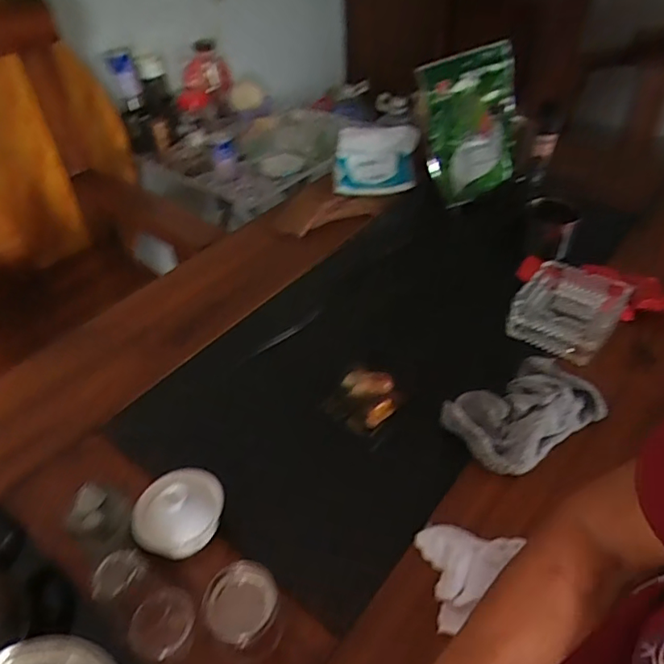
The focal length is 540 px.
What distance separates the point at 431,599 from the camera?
50.9 centimetres

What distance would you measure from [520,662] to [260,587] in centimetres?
23.0

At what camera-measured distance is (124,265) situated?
146.7 centimetres

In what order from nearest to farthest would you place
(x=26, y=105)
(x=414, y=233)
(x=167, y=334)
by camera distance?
(x=167, y=334) → (x=414, y=233) → (x=26, y=105)

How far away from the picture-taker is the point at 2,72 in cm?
120.8

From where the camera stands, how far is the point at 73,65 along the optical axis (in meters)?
1.393

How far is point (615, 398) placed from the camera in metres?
0.682

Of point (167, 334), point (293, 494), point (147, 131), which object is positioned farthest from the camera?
point (147, 131)

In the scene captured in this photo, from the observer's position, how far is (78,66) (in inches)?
54.97

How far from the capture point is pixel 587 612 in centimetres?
33.3

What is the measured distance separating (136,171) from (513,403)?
4.451 feet

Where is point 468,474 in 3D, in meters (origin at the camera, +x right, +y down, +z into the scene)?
(0.152, 0.158, 0.597)

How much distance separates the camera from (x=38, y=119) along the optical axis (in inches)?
50.34

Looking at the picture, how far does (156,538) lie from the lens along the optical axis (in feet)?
1.706

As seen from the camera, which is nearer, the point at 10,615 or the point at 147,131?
the point at 10,615

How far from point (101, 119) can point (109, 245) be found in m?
0.353

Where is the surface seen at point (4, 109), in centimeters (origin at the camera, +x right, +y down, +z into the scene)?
(-76.7, -52.2, 126.0)

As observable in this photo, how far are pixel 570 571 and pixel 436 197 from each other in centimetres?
78.7

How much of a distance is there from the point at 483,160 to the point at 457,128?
0.083 meters

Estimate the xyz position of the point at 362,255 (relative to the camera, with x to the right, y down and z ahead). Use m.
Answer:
(0.057, -0.144, 1.014)

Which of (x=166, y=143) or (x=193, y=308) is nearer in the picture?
(x=193, y=308)

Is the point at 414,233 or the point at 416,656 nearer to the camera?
the point at 416,656

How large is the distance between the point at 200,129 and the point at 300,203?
23.83 inches
